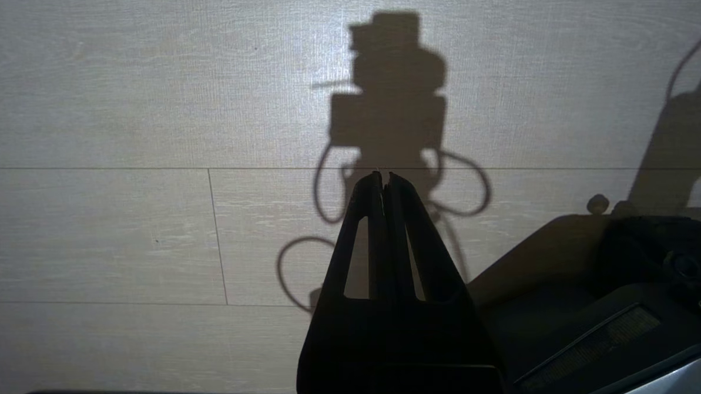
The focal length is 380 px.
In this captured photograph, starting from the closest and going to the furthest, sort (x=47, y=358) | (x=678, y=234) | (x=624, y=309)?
1. (x=624, y=309)
2. (x=678, y=234)
3. (x=47, y=358)

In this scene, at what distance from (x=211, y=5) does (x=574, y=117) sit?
1.363 ft

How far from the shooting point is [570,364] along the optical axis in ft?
0.972

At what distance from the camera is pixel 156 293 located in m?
0.520

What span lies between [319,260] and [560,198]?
309 millimetres

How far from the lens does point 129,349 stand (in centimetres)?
55.7

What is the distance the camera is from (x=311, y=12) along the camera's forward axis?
40.0 centimetres

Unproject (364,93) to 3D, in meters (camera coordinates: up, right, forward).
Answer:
(0.116, 0.015, 0.426)

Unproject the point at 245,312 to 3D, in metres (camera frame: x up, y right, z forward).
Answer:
(-0.161, -0.146, 0.527)

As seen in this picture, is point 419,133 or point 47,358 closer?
point 419,133

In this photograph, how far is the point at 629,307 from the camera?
0.971ft

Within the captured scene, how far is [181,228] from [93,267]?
146 millimetres

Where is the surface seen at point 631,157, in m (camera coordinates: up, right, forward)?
(0.047, 0.329, 0.444)

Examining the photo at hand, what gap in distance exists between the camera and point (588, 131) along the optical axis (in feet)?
1.429

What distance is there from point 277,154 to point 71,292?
0.364 m

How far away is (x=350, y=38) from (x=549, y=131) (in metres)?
0.248

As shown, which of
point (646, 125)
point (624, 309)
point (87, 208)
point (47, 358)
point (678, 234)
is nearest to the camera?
point (624, 309)

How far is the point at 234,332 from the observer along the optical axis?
1.770ft

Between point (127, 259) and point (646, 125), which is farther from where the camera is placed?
point (127, 259)

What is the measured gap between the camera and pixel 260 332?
0.538 metres

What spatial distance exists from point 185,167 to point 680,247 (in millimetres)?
533

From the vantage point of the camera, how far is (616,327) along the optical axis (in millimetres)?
291

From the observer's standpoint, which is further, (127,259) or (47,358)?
(47,358)
